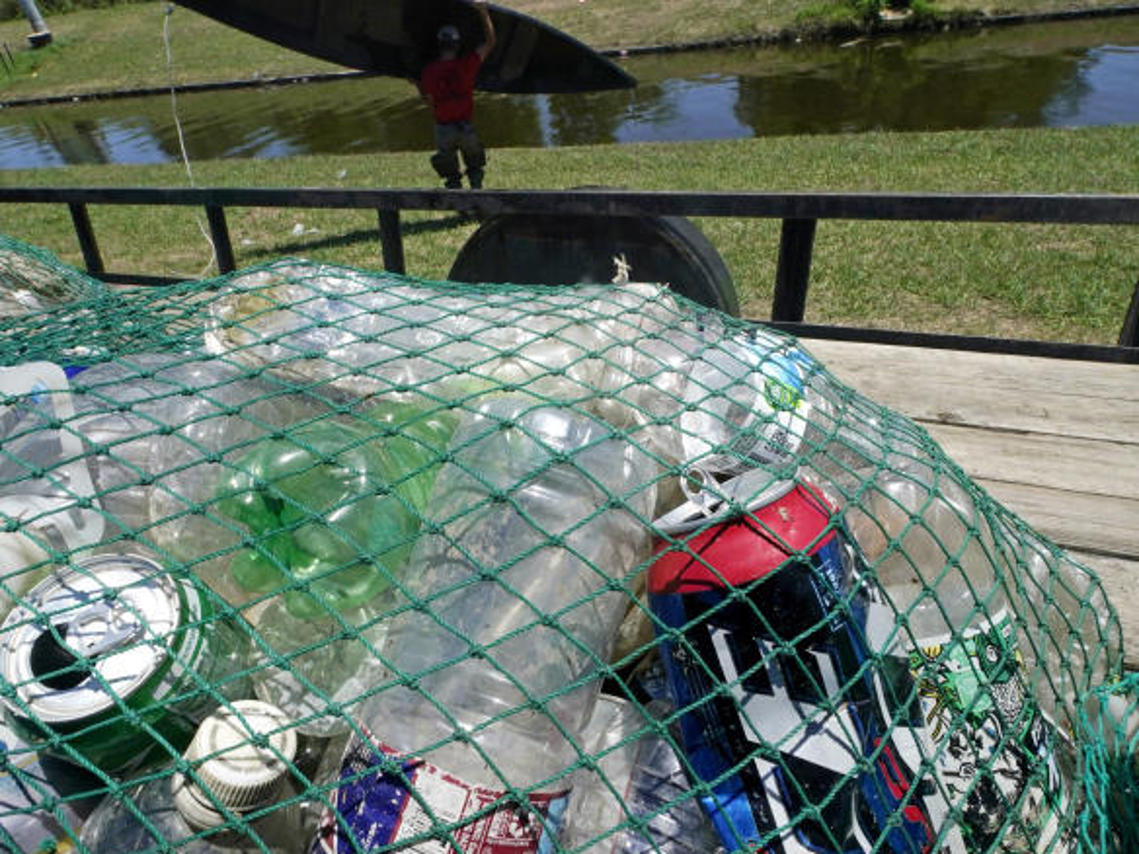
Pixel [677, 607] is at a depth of 36.3 cm.
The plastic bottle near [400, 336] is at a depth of 55.1 cm.
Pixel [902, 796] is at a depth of 34.3 cm.
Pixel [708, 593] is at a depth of 35.8 cm.
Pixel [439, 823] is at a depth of 32.0 cm.
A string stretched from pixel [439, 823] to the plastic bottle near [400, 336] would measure 29.4 cm.
